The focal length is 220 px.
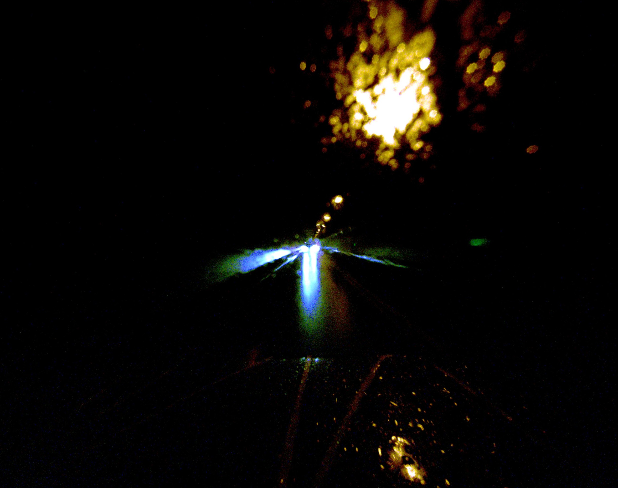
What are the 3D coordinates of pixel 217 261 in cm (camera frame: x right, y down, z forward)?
(-344, 57, 803)

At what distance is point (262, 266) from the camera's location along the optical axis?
578 inches

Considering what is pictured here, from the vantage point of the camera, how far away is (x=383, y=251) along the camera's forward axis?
20.6m

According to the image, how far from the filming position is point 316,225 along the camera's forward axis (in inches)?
1528

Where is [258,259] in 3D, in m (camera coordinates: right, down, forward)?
(-3.37, 0.82, 14.04)

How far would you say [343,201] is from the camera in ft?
54.7

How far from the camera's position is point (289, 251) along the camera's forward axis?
33303 millimetres

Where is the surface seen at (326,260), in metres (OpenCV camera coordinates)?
(1.78, 1.47, 23.17)

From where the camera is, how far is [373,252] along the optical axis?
24.0 meters

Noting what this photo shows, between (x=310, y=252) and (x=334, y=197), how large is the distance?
2525cm

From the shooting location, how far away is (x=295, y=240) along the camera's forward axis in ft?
161

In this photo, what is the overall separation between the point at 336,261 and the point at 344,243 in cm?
2487

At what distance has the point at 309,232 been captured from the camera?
66.3 meters

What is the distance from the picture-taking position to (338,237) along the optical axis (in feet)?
181
